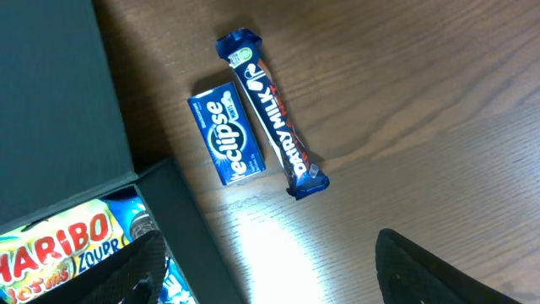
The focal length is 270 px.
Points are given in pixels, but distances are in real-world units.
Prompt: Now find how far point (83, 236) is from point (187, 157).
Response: 112 millimetres

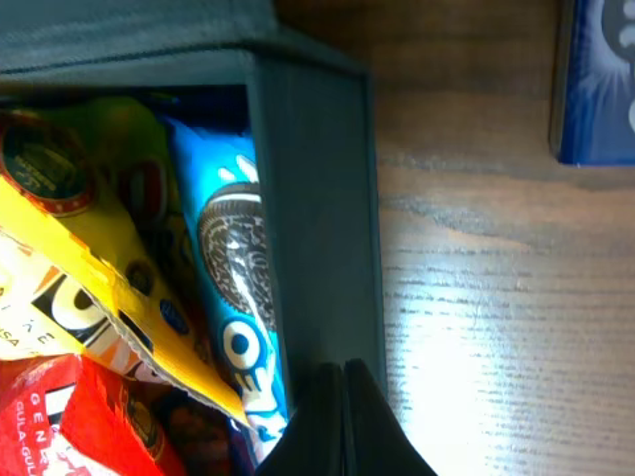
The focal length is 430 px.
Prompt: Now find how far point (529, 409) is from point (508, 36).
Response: 128 millimetres

